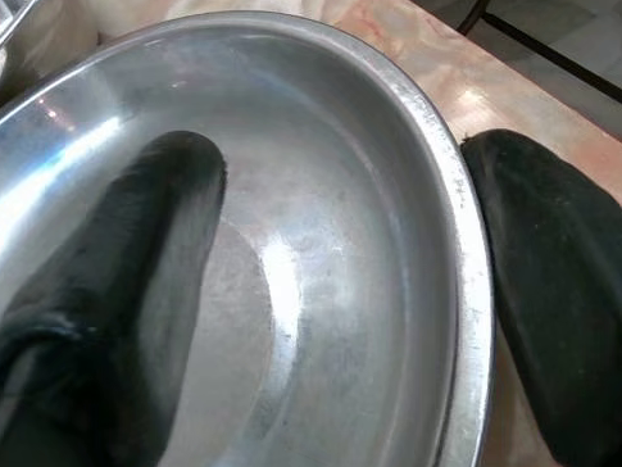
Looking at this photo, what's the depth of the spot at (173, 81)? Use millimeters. The camera is 164 mm from the spot at (173, 81).
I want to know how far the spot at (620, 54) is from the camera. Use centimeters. Roughly 88.6 cm from the viewpoint.
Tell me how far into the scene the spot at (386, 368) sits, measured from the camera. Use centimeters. Estimated at 11.0 cm.
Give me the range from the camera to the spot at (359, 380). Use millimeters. Maybe 114 mm.
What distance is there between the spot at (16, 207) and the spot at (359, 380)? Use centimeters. Best guess: 13.3 cm.
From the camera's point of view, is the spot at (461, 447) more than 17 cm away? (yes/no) No
